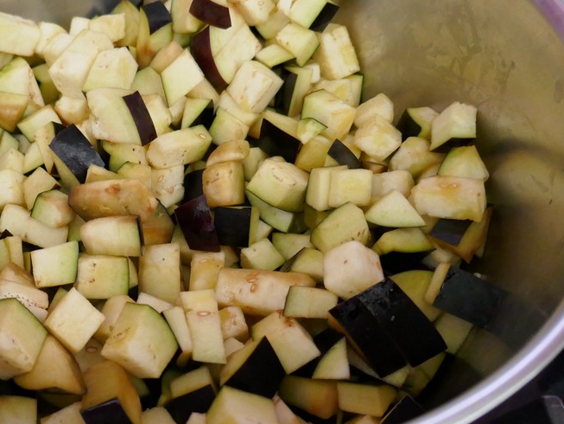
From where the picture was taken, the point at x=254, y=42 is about 398 millimeters away.
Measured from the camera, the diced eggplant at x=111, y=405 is 290 millimeters away.
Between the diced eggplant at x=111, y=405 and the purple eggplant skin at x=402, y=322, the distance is 95 millimeters.
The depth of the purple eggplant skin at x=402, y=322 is 316 millimeters.
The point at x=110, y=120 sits 374 millimeters from the camera.
